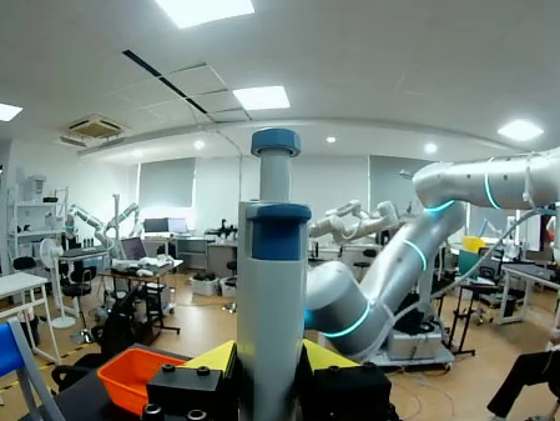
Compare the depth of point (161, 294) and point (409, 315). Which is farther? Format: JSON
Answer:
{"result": "point (161, 294)"}
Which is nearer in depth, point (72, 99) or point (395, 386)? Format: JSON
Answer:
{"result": "point (395, 386)"}
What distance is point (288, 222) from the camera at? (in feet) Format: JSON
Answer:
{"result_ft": 0.3}
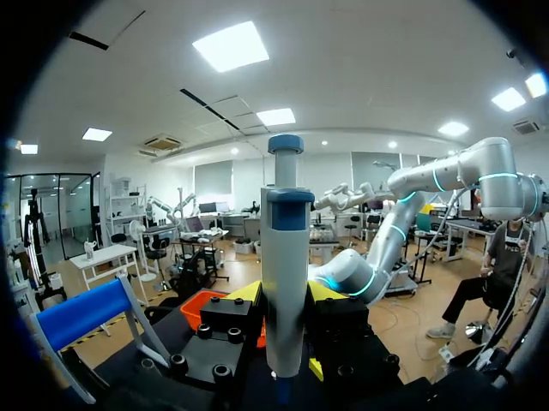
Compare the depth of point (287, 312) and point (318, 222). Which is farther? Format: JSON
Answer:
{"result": "point (318, 222)"}
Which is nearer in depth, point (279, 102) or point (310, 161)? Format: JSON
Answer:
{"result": "point (279, 102)"}
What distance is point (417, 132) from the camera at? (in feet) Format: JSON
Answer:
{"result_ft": 9.3}
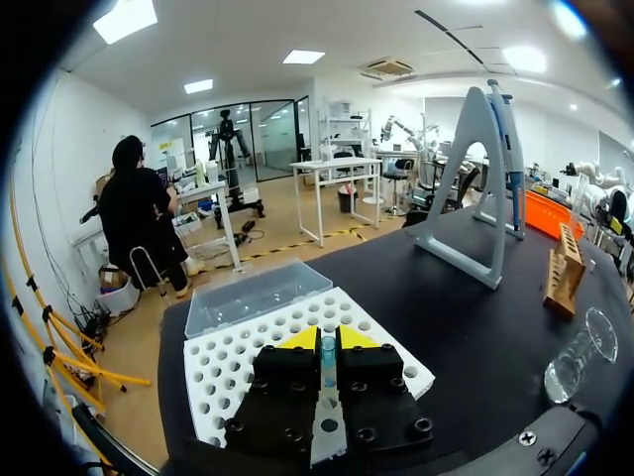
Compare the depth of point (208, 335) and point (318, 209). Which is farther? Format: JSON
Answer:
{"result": "point (318, 209)"}
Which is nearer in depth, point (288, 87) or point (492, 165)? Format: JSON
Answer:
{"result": "point (492, 165)"}
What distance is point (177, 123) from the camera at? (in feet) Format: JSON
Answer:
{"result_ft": 11.9}
